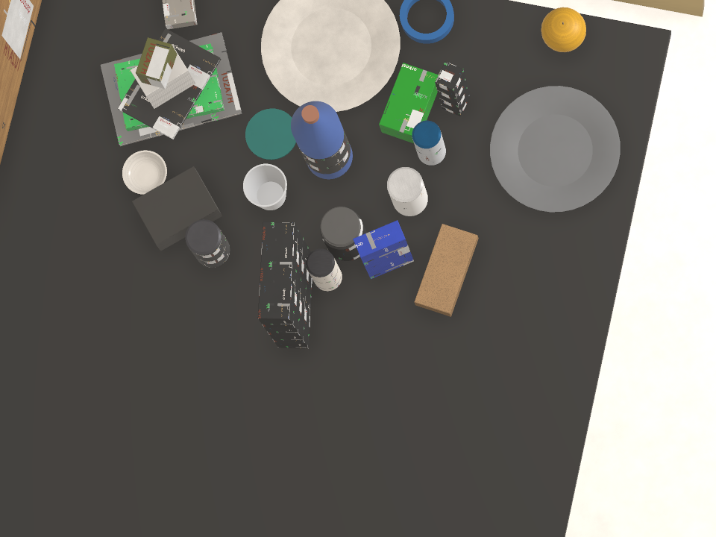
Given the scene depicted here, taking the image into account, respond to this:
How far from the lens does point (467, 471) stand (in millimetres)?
5274

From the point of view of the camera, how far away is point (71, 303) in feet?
17.762

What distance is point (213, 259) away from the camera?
5335mm

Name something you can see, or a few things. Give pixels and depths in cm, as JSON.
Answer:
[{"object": "can", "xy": [429, 142], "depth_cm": 527.0}]

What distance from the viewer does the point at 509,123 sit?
538.8cm

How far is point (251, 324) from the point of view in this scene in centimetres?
537.1

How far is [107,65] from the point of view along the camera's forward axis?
549.3cm

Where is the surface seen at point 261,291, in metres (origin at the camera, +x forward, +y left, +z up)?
(5.088, 0.169, -0.040)

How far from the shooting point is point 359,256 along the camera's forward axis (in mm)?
5369

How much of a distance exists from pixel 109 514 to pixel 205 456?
0.206 m

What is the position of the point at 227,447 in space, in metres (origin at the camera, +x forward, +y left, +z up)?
(5.328, 0.239, -0.328)

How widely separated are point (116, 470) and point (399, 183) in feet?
2.433

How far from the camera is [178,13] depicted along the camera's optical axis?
548.3cm

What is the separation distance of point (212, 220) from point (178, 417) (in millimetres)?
374

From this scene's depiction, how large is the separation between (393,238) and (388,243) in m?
0.013
